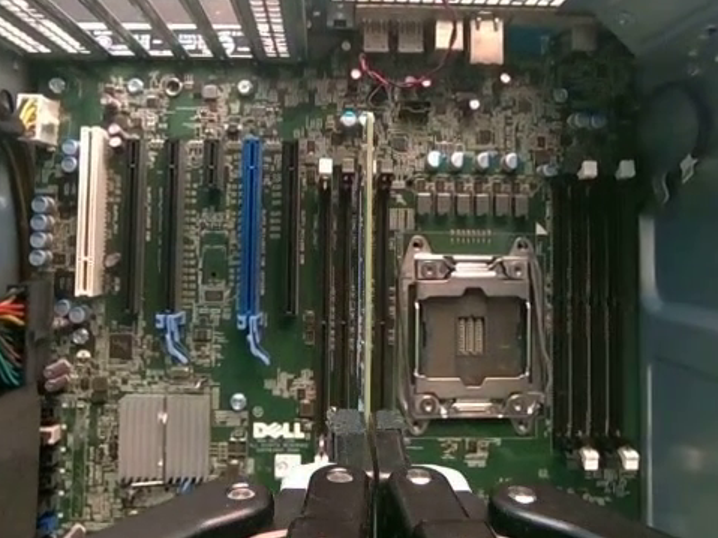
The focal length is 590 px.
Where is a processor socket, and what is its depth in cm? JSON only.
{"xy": [468, 343], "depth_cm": 31.0}
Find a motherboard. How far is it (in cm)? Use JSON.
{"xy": [285, 246], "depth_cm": 30.7}
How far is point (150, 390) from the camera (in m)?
0.306
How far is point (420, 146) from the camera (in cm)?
31.8
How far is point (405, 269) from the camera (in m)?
0.312
